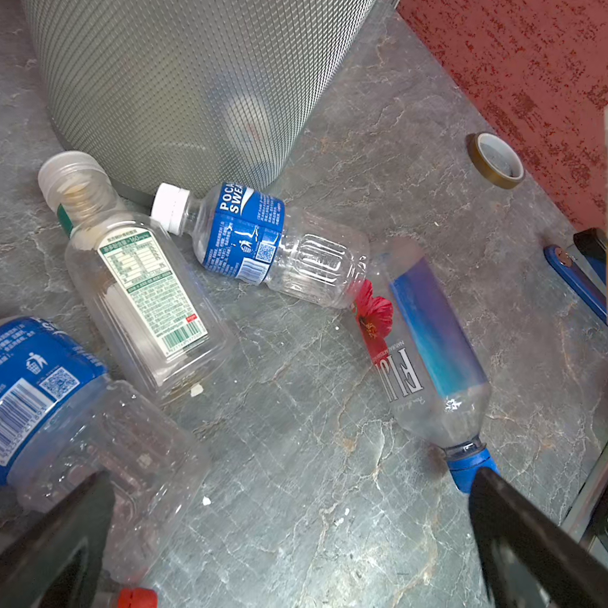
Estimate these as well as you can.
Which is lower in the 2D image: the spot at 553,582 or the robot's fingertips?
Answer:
the spot at 553,582
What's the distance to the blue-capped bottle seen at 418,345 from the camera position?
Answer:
25.9 cm
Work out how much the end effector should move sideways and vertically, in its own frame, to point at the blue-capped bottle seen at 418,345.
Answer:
right 9.4 cm; down 6.5 cm
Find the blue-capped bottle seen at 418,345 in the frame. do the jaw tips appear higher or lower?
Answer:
lower
